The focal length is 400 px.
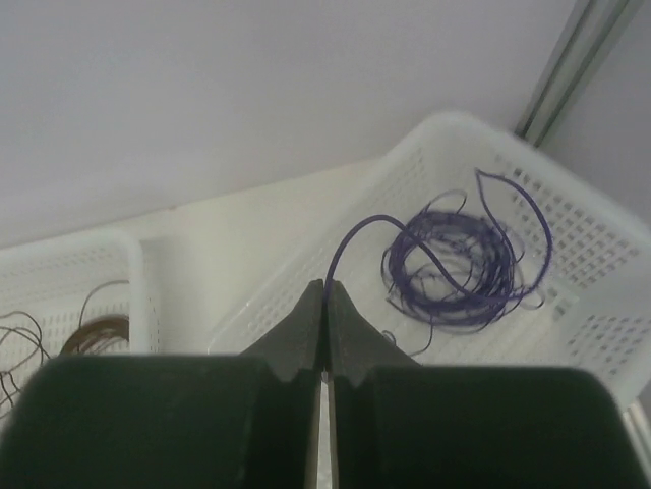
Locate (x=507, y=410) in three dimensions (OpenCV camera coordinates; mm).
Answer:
(14, 13, 31)

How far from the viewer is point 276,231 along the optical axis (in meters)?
0.487

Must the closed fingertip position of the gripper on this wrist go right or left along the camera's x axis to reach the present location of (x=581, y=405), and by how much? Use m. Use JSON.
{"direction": "right", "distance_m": 0.022}

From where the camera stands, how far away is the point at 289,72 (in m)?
0.344

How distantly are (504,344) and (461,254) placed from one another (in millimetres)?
103

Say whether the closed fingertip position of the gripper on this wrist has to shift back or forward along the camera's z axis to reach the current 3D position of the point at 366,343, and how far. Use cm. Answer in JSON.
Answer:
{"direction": "back", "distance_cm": 6.1}

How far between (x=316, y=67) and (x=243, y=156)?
0.464ft

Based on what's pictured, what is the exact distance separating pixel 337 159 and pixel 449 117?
0.481 ft

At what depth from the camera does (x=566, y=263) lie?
393 mm

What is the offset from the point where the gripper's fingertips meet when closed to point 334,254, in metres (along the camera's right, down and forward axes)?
(0.009, -0.013, 0.239)

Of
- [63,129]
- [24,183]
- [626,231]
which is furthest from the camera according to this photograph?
[24,183]

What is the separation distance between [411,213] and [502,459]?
426 mm

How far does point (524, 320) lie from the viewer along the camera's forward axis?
0.405 m

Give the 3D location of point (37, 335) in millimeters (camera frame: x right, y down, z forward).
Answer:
(-356, 105, 483)

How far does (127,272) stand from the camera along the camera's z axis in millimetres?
459

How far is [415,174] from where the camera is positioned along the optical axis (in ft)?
1.325

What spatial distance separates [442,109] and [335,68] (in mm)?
144

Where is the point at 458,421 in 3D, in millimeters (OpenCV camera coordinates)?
(10, 13, 31)

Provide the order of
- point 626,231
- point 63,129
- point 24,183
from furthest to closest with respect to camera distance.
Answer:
point 24,183 → point 63,129 → point 626,231

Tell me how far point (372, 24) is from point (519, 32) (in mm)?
138

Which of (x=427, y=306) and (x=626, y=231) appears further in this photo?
(x=427, y=306)

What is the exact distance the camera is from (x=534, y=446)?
0.030 meters

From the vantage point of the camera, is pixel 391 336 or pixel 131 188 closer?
pixel 391 336

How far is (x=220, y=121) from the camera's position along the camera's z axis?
0.384 m

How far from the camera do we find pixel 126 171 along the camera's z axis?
0.430 metres

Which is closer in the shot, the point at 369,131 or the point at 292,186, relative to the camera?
the point at 369,131

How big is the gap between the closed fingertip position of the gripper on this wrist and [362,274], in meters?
0.297
